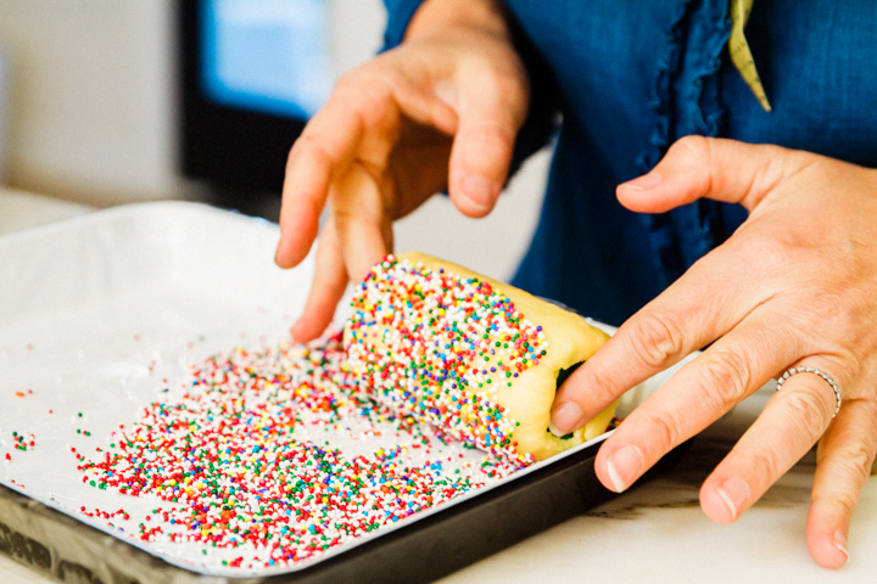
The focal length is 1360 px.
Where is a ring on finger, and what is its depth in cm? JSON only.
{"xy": [817, 372], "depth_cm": 44.2}
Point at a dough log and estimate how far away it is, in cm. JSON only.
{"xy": [467, 355], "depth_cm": 48.7}
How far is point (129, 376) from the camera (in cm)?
55.3
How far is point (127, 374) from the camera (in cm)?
55.6
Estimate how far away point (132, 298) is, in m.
0.649
